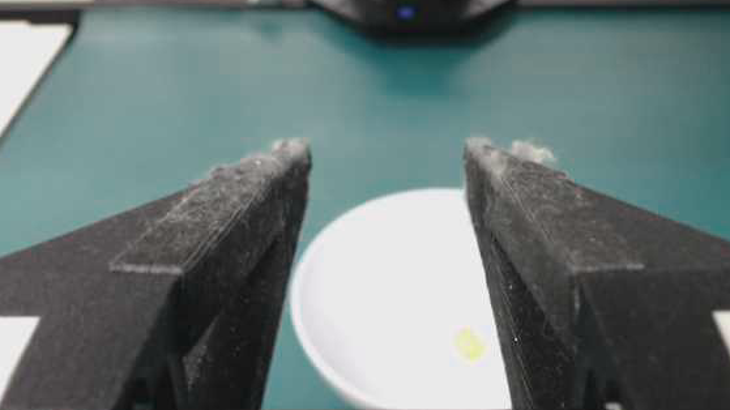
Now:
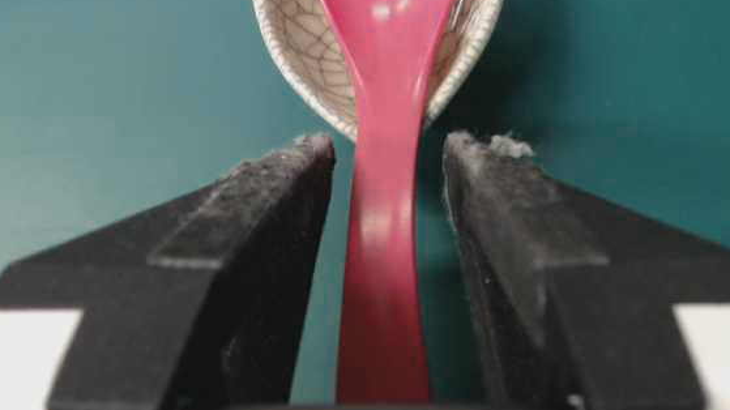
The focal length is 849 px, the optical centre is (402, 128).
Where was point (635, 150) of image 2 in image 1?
out of view
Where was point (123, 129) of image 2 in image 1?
out of view
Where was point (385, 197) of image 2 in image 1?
out of view
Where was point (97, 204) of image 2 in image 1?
out of view
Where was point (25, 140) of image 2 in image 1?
out of view
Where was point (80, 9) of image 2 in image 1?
out of view
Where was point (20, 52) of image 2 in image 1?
out of view
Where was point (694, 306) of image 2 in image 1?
on the gripper
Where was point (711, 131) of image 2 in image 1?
out of view
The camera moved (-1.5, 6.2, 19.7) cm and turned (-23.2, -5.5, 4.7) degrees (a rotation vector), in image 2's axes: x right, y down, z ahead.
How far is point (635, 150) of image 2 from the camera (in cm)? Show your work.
In image 1: out of view, so can't triangulate
Depth ≈ 19.4 cm
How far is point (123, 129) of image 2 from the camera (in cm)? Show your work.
In image 1: out of view, so can't triangulate
Depth ≈ 21.5 cm
